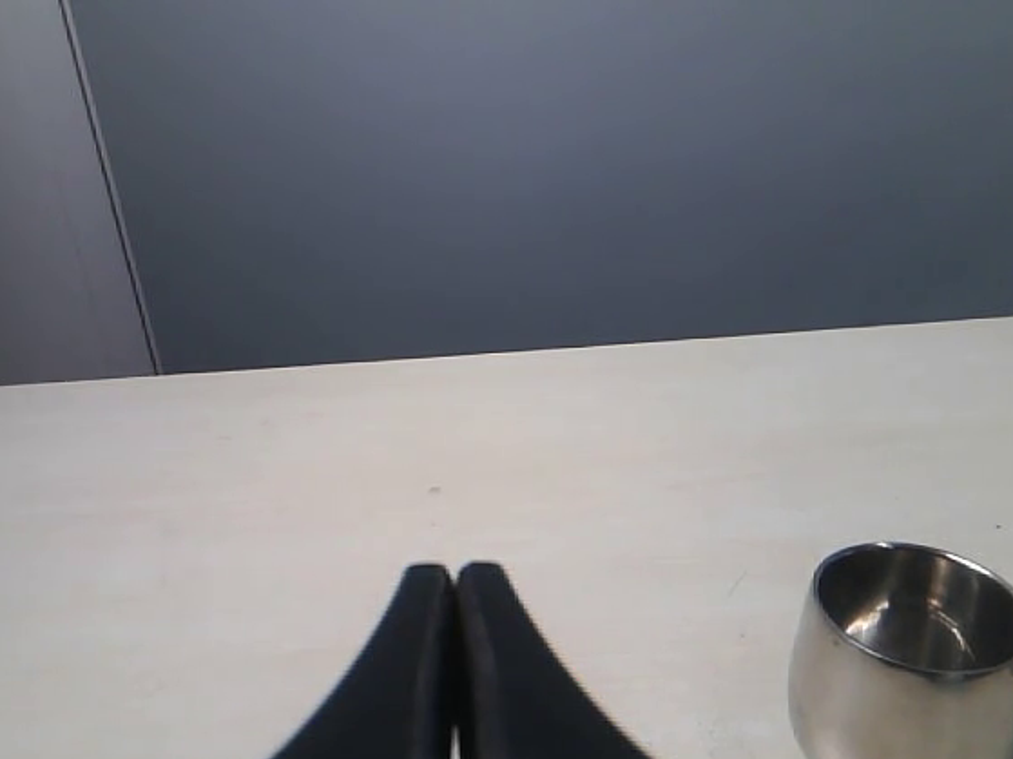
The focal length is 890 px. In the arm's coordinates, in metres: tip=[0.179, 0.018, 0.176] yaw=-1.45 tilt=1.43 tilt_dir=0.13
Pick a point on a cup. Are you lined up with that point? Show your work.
Cup: pixel (914, 682)
Going straight down, the gripper lands: below the picture
Error right in the picture ≈ 0.147 m
Error up in the picture ≈ 0.127 m
Picture right, in the arm's axes = (cos(yaw), sin(yaw)) = (cos(-1.45), sin(-1.45)) = (0.121, -0.993)
Picture up, in the arm's axes = (-sin(yaw), cos(yaw)) = (0.993, 0.121)
Move = error right × picture right + error up × picture up = 0.147 × (0.121, -0.993) + 0.127 × (0.993, 0.121) = (0.144, -0.131) m
Target = tip + move = (0.179, 0.018) + (0.144, -0.131) = (0.323, -0.113) m
Length of the move = √(0.144² + (-0.131)²) = 0.195 m
Lined up (within 0.02 m)? 0.195 ≥ 0.02, so no
